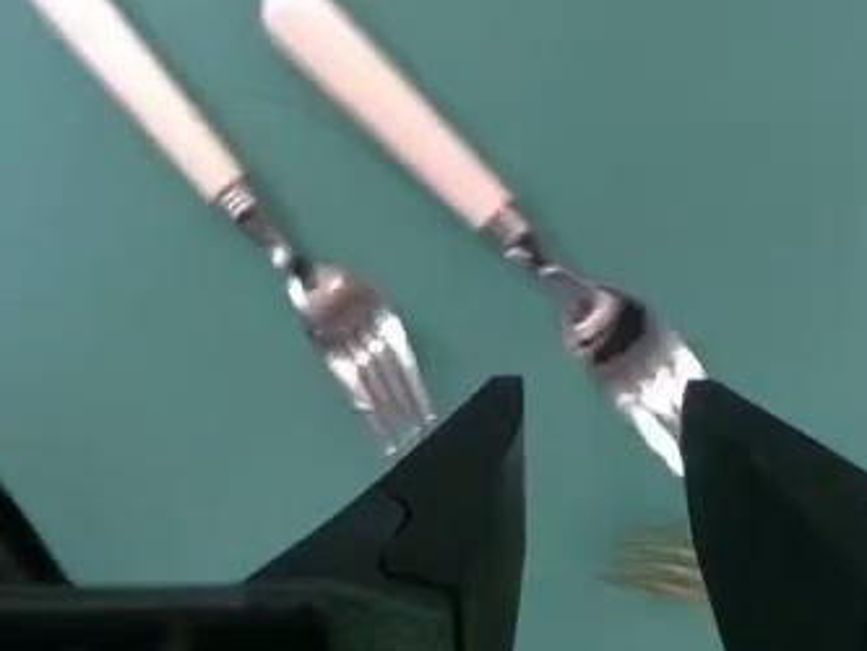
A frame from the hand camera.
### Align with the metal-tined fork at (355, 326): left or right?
left

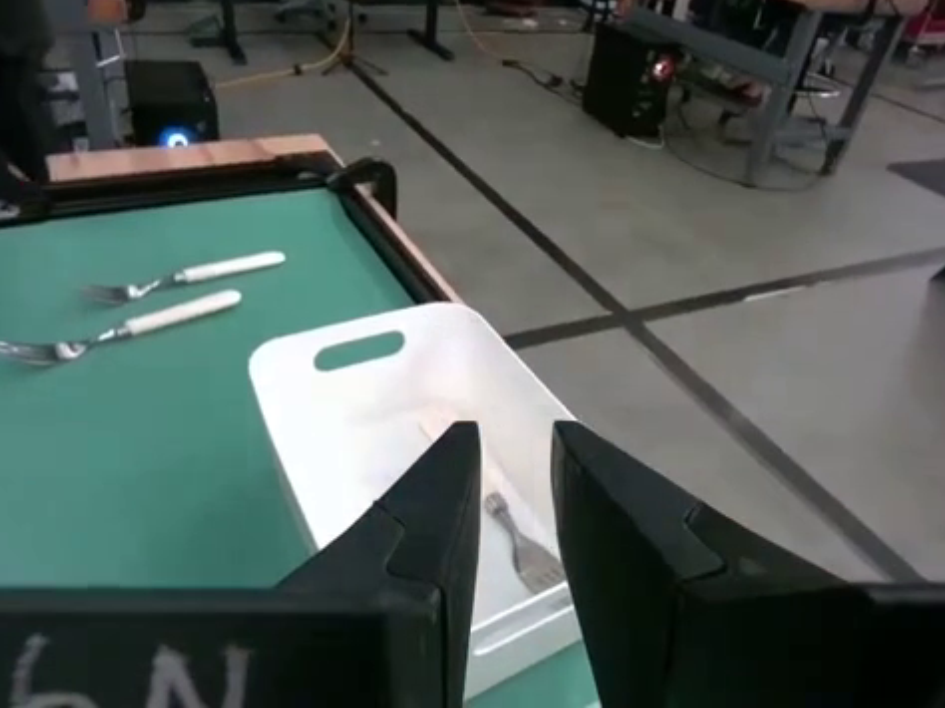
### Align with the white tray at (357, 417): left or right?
left

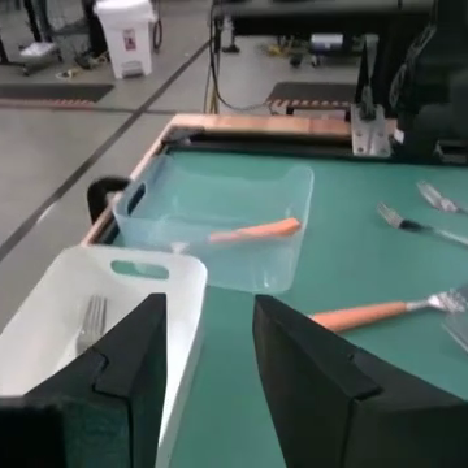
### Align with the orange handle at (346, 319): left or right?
right

